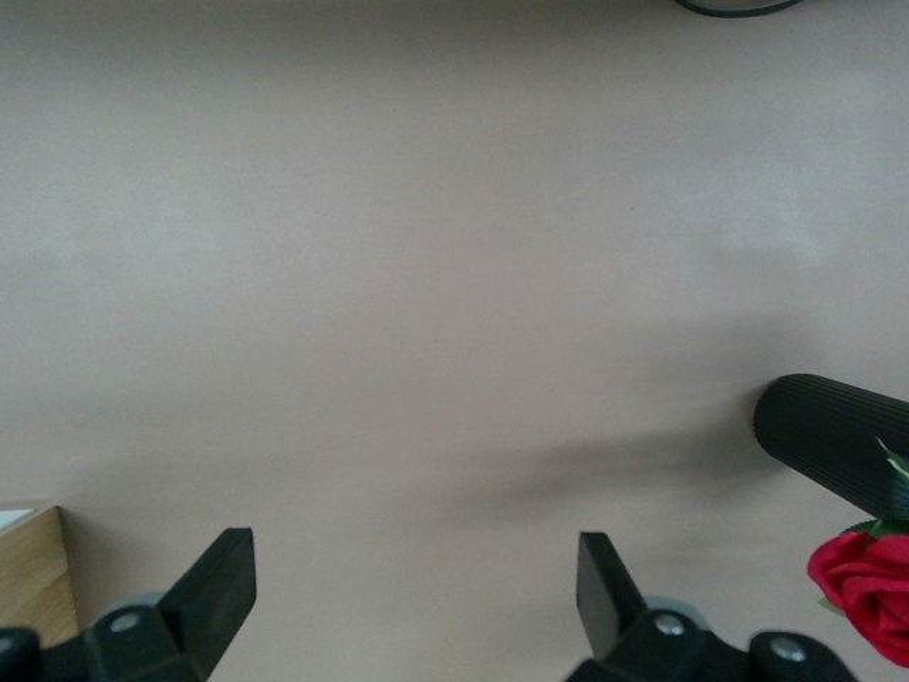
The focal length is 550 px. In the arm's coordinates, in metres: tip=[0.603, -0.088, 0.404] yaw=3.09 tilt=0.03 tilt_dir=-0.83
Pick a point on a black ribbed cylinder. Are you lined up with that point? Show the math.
Black ribbed cylinder: pixel (821, 425)
Spot straight below the gripper: (451, 362)
Offset right in the picture ≈ 0.322 m
Offset up in the picture ≈ -0.046 m
Picture right, in the arm's axes = (cos(yaw), sin(yaw)) = (cos(3.09), sin(3.09)) = (-0.999, 0.052)
Picture up, in the arm's axes = (-sin(yaw), cos(yaw)) = (-0.052, -0.999)
Move = offset right * picture right + offset up * picture up = 0.322 * (-0.999, 0.052) + (-0.046) * (-0.052, -0.999) = (-0.319, 0.063) m
New position = tip + move = (0.603, -0.088) + (-0.319, 0.063) = (0.284, -0.025) m
Length of the move = sqrt((-0.319)^2 + 0.063^2) = 0.325 m
Lined up (within 0.02 m)? 0.325 >= 0.02, so no
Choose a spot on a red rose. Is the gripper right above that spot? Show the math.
Red rose: pixel (859, 571)
Spot straight below the gripper: (451, 362)
Offset right in the picture ≈ 0.187 m
Offset up in the picture ≈ -0.052 m
Picture right, in the arm's axes = (cos(yaw), sin(yaw)) = (cos(3.09), sin(3.09)) = (-0.999, 0.052)
Picture up, in the arm's axes = (-sin(yaw), cos(yaw)) = (-0.052, -0.999)
Move = offset right * picture right + offset up * picture up = 0.187 * (-0.999, 0.052) + (-0.052) * (-0.052, -0.999) = (-0.184, 0.062) m
New position = tip + move = (0.603, -0.088) + (-0.184, 0.062) = (0.419, -0.026) m
Length of the move = sqrt((-0.184)^2 + 0.062^2) = 0.194 m
Lined up (within 0.02 m)? 0.194 >= 0.02, so no
